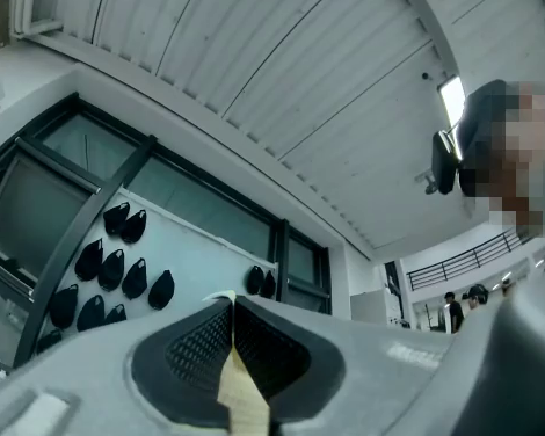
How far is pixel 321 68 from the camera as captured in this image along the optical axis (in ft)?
3.713

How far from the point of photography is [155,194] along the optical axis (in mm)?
1215

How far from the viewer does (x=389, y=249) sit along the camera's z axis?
300.0 centimetres

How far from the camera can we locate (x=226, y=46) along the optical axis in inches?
38.32

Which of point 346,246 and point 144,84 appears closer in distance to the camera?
point 144,84

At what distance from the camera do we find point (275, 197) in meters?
1.859

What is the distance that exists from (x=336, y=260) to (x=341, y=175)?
1.185 metres

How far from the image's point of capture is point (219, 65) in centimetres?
107.7

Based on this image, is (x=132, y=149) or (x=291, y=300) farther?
(x=291, y=300)

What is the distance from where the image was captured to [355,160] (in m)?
1.792

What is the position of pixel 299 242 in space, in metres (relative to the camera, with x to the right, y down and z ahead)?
(0.372, 0.337, 2.409)

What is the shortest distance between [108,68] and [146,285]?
5.961 feet

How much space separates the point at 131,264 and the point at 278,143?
1647 millimetres

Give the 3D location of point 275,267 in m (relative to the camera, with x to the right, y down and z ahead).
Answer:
(0.038, 0.505, 1.789)

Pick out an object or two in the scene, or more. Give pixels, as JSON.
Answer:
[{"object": "cream cloth", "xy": [247, 420]}]

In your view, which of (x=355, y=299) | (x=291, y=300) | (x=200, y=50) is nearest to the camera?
(x=200, y=50)

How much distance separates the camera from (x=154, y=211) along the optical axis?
1.118 metres

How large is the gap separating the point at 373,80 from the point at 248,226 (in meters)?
1.765
